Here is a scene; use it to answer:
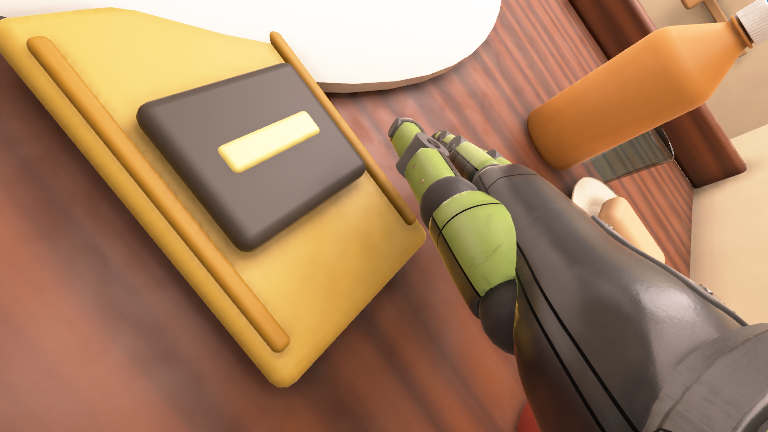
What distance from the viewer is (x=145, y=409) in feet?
0.455

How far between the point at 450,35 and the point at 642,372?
31.0 cm

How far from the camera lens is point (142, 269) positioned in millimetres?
154

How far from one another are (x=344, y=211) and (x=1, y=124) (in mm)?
141

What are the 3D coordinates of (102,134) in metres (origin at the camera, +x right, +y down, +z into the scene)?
(-0.105, -0.030, 0.137)

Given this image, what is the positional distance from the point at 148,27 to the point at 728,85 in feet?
6.838

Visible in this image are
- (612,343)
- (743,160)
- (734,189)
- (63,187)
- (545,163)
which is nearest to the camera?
(612,343)

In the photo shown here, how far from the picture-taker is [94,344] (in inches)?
5.40

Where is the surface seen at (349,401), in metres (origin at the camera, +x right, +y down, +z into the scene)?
(-0.017, 0.092, 0.184)

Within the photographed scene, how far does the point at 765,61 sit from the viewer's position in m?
1.426

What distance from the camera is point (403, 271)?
23.3 centimetres

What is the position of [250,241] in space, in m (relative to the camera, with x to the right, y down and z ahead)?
(-0.053, 0.010, 0.147)

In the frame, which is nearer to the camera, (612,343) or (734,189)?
(612,343)

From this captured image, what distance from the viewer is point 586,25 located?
680 millimetres

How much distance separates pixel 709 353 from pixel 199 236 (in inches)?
5.90

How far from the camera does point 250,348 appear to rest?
146mm

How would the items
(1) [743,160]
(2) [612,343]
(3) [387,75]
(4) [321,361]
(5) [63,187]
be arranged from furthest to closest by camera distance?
(1) [743,160] > (3) [387,75] > (4) [321,361] > (5) [63,187] > (2) [612,343]

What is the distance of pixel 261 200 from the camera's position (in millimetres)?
154

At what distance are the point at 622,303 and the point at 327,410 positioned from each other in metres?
0.149

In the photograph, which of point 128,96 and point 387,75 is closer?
point 128,96

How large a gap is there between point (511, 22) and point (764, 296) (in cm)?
44.5

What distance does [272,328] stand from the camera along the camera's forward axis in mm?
146
